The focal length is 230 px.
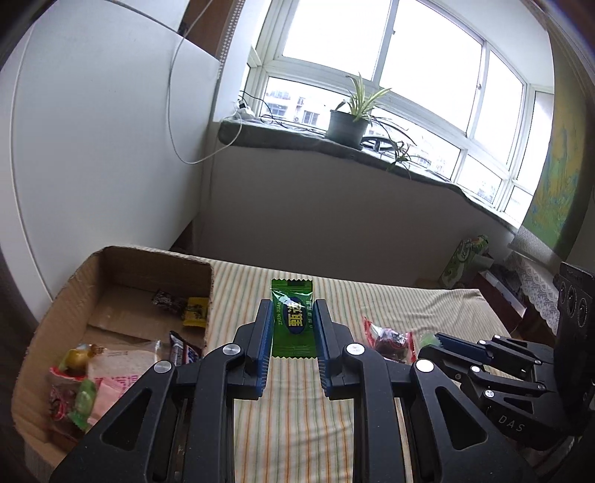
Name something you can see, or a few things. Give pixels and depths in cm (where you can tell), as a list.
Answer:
- potted plant (348, 126): 68.0 cm
- green candy packet (292, 320): 11.4 cm
- cardboard box (48, 316)

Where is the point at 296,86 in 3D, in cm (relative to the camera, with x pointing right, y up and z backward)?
(2.4, 99.4, -116.2)

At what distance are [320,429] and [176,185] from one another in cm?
57.6

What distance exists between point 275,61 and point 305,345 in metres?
1.50

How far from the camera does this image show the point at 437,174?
1353 millimetres

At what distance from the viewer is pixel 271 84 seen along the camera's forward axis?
1.15m

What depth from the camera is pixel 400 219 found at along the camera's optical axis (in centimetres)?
78.1

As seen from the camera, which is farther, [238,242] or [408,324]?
[238,242]

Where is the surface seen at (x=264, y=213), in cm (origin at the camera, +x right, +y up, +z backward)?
(-9.5, 11.3, -75.8)

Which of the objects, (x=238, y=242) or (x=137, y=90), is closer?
(x=137, y=90)

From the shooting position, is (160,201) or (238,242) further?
(238,242)

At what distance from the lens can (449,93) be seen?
3.657 feet

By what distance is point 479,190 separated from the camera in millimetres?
1497

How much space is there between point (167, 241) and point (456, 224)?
106.8 cm

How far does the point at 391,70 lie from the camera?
107.2 cm

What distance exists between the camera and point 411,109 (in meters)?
1.19

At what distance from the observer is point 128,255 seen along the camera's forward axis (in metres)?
0.23

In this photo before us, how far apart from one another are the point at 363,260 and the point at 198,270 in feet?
2.40
